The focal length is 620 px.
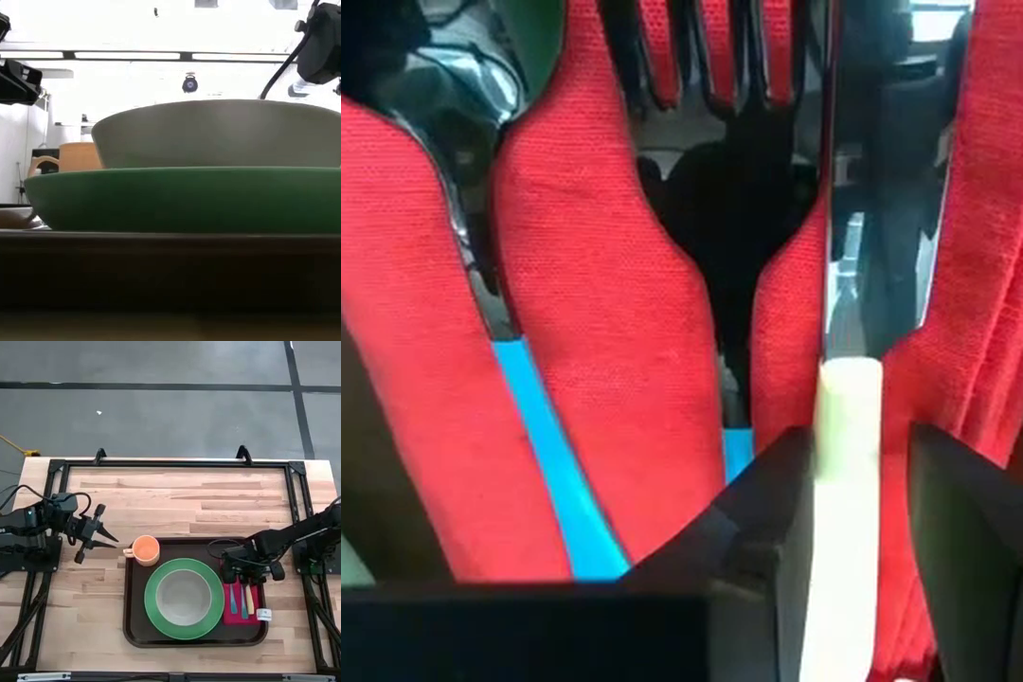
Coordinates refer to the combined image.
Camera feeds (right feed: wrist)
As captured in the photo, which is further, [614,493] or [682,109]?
[614,493]

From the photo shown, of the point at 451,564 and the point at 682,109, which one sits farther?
the point at 451,564

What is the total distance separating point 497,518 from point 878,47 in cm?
11.2

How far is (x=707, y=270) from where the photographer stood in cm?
9.3

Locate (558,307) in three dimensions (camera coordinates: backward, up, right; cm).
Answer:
(-10.0, 0.5, -1.9)

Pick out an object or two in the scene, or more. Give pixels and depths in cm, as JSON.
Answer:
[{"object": "cream-handled knife", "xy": [848, 408], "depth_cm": 9.8}, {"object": "spoon", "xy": [445, 96], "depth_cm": 8.6}, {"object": "fork", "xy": [692, 114], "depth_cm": 8.0}]

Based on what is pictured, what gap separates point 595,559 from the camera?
0.136 meters

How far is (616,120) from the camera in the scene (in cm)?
8.3

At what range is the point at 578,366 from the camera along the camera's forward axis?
0.106 meters

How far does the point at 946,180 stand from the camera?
78 millimetres

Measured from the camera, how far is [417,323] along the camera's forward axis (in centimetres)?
10.8

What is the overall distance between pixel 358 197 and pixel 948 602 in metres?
0.099

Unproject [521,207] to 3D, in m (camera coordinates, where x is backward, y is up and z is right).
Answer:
(-0.092, 0.019, -0.022)

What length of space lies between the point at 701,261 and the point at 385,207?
0.046 meters

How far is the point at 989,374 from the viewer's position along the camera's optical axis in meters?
0.091

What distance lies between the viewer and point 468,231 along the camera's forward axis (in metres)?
0.096

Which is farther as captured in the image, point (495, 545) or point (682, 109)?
point (495, 545)
